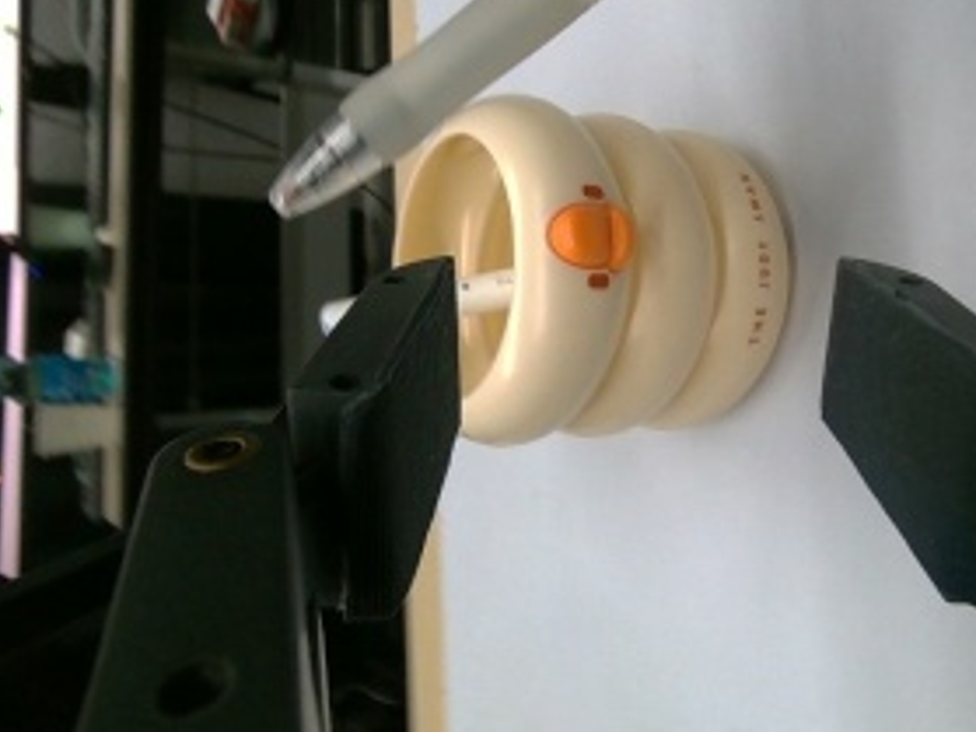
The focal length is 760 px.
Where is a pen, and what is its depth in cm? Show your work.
Location: (536, 1)
Endpoints: (443, 24), (488, 82)
Apparent span = √((488 − 443)² + (82 − 24)²) = 73 px
Actual span ≈ 1.1 cm
Distance from the camera = focal length × actual span ÷ apparent span = 760 × 1.1 ÷ 73 = 11.5 cm
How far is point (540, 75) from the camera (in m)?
0.367
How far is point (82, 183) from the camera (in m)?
1.384
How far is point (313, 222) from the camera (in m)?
1.696
